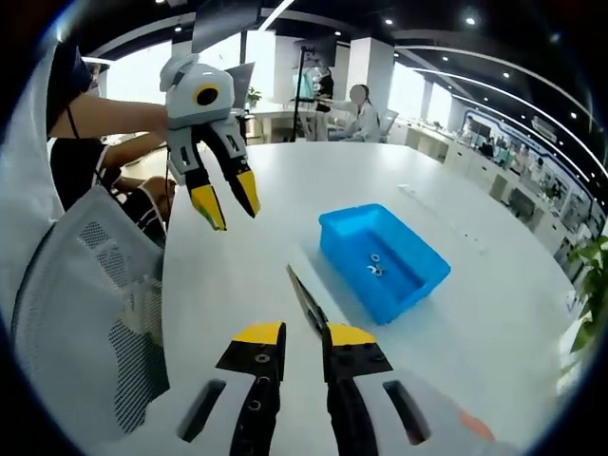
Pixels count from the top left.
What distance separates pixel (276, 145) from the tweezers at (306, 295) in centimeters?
65.4

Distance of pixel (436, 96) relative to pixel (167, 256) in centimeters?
620.9

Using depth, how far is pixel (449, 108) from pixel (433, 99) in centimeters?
66.8

